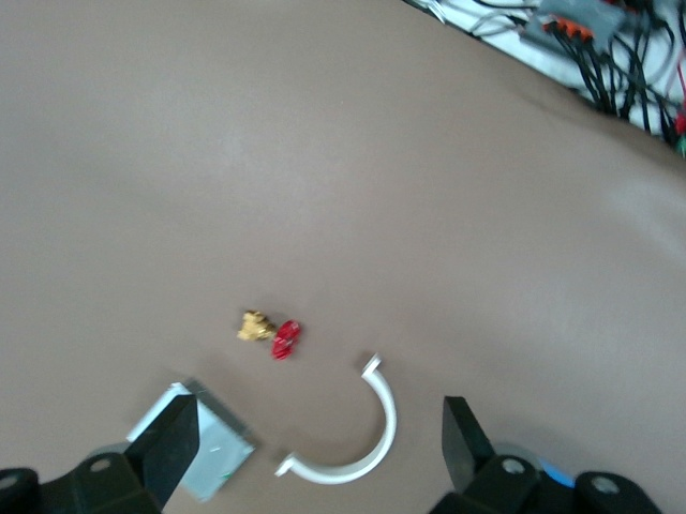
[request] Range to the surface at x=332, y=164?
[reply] Roughly 53.5cm.
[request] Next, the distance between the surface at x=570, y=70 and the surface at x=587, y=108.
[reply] The distance is about 5.3cm.
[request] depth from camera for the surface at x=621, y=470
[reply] The camera is 53.9cm from the surface at x=621, y=470.
